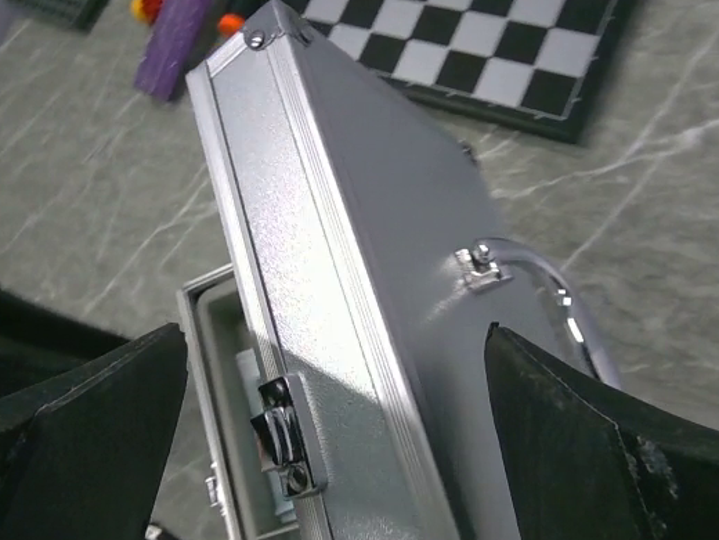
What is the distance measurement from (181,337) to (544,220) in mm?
324

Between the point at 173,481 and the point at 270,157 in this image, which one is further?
the point at 173,481

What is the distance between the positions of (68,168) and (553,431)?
23.21 inches

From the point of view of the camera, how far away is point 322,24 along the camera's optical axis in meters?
0.485

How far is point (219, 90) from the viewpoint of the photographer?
0.624 ft

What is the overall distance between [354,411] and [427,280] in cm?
5.8

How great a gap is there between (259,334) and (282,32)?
100mm

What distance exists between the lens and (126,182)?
1.748ft

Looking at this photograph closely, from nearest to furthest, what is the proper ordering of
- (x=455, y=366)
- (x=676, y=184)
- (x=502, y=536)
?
(x=502, y=536) → (x=455, y=366) → (x=676, y=184)

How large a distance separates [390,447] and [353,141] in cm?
10.1

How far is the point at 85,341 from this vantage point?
32.6cm

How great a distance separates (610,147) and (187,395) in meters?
0.389

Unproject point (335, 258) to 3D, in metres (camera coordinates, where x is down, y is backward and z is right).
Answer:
(-0.004, -0.165, -0.007)

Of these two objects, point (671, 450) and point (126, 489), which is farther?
point (126, 489)

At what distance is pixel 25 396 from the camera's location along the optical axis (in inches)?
3.67

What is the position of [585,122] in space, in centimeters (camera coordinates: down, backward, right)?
(-10.7, -39.3, 16.4)

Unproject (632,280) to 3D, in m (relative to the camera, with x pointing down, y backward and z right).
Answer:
(0.007, -0.377, 0.190)

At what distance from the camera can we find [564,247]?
0.396 m

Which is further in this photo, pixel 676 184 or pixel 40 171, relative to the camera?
pixel 40 171

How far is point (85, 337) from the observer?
326 mm

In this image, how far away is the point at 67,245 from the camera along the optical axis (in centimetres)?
53.6

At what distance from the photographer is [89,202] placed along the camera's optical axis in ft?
1.773

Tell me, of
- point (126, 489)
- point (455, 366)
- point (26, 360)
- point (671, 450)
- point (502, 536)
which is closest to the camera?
point (671, 450)
